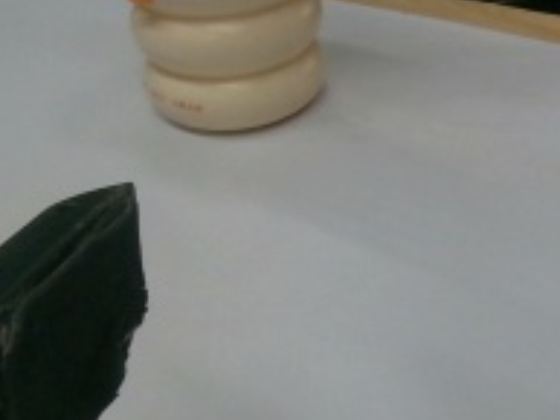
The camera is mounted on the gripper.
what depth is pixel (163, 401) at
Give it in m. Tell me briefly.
0.215 metres, roughly.

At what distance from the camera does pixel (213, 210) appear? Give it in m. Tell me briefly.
About 0.293 metres from the camera.

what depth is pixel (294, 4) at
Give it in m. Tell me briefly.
Pixel (294, 4) sits about 0.313 metres away.

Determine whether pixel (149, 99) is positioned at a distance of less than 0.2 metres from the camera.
No.

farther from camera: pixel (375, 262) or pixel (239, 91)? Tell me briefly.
Looks like pixel (239, 91).

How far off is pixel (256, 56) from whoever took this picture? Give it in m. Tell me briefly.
0.313 metres.

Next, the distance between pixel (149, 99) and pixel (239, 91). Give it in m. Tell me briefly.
I get 0.083 metres.

